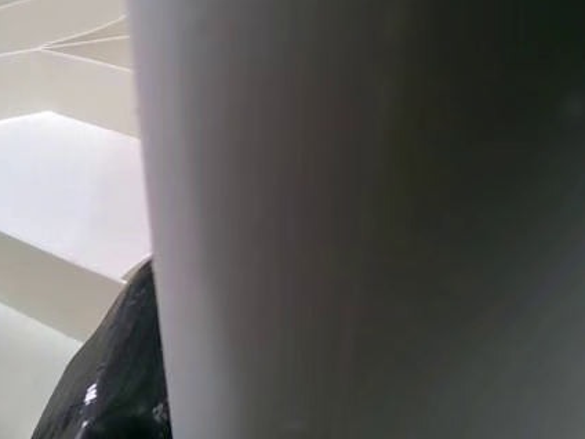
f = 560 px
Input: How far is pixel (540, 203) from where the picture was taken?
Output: Estimated at 4.7 cm.
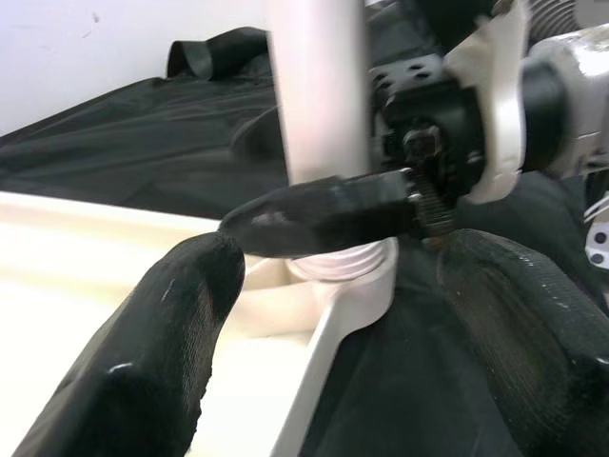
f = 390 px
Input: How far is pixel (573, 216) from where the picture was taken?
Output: Estimated at 23.4 cm.
